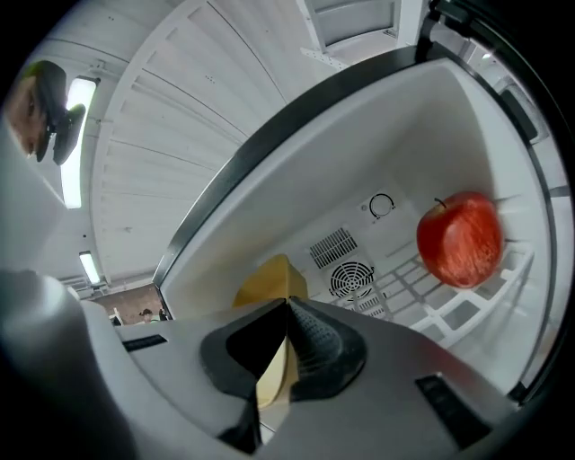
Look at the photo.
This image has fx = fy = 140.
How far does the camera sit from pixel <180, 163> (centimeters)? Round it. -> 140 centimeters
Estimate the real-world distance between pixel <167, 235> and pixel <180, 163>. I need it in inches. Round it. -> 74 inches
